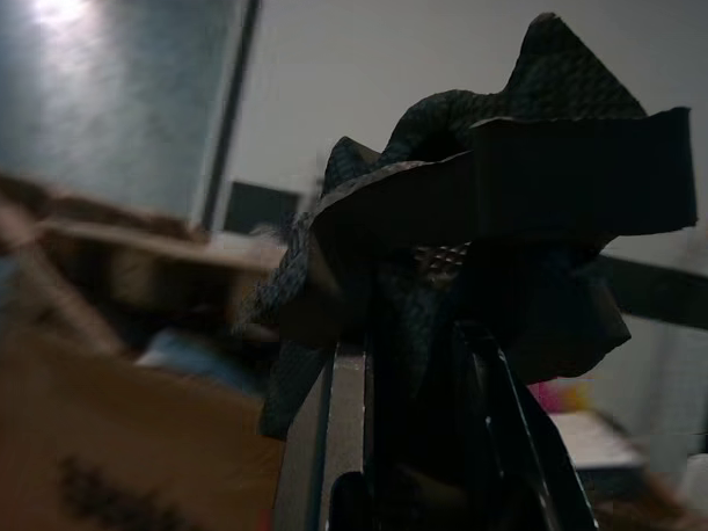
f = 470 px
* **depth of the surface at x=416, y=313 (centimeters):** 9.9
* **lens-to-surface at x=534, y=66 distance (centimeters):** 9.6
* **sensor-to-surface at x=669, y=167 distance (centimeters):** 7.8
